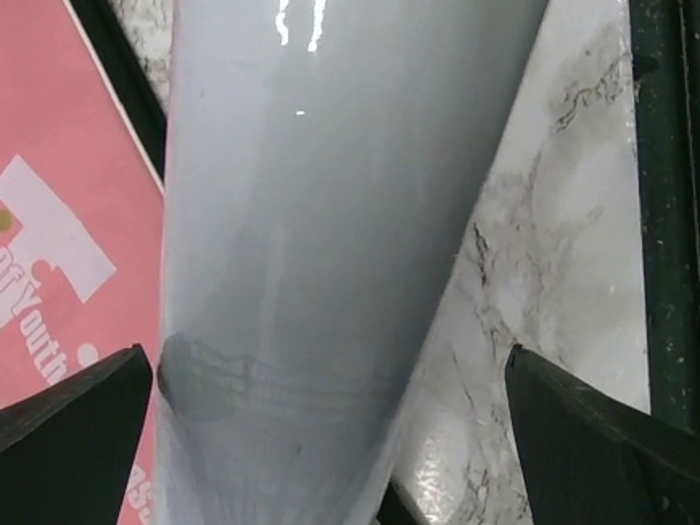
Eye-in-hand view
| closer: point <383, 290> or point <584, 97> | point <383, 290> |
| d_depth(point <287, 395>, point <396, 116>) | 0.02 m |
| depth to point <321, 308> | 0.11 m |
| estimated depth of point <57, 393> | 0.11 m |
| point <32, 145> depth estimate | 0.32 m |
| d(point <383, 290>, point <32, 145>) | 0.28 m |
| estimated 3D distance, point <287, 395> to point <321, 308> | 0.02 m |
